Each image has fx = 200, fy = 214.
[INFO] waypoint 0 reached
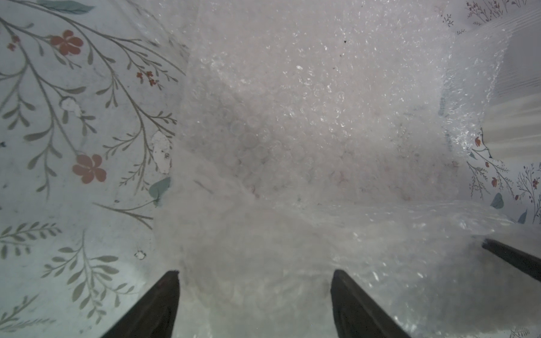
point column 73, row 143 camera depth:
0.121 meters
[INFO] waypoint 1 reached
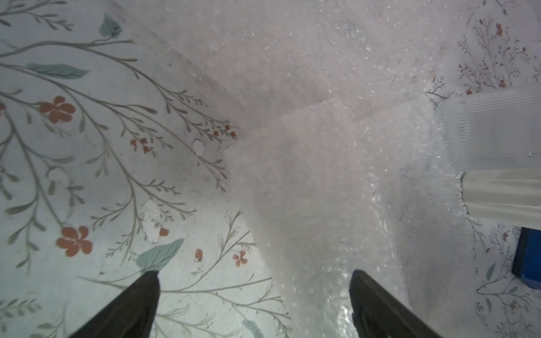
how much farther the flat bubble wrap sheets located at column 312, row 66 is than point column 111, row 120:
0.048 meters
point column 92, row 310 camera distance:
0.122 meters
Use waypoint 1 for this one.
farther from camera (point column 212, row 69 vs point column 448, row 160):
point column 448, row 160
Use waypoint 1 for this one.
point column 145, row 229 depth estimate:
0.133 meters
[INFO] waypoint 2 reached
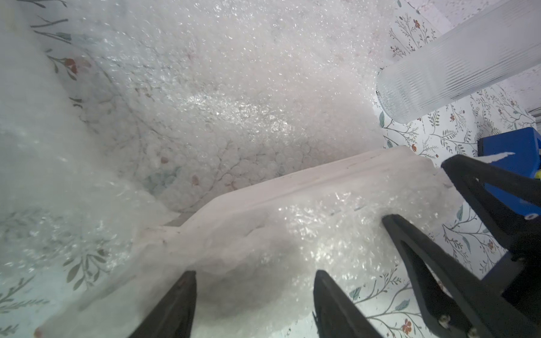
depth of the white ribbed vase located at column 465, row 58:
0.235 meters
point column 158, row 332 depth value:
0.060 meters
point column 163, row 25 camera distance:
0.182 meters
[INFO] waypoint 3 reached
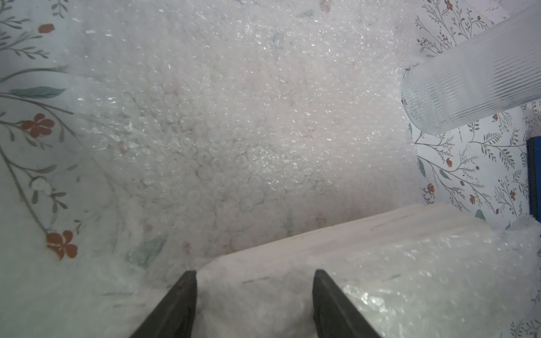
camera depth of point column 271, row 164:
0.172 meters
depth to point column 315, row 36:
0.209 meters
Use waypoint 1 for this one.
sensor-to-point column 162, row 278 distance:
0.137 meters
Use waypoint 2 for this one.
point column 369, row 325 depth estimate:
0.065 meters
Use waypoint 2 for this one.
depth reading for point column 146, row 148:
0.158 meters
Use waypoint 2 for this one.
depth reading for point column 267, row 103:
0.211 meters
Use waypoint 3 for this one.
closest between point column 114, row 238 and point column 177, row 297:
point column 177, row 297
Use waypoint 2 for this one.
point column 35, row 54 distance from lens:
0.139 meters
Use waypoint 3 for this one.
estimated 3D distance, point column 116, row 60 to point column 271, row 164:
0.139 meters
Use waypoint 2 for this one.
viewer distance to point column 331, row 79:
0.258 meters
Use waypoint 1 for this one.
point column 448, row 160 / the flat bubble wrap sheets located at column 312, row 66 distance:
0.196 meters
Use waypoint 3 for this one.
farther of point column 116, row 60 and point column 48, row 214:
point column 116, row 60
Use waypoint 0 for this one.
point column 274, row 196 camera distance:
0.159 meters
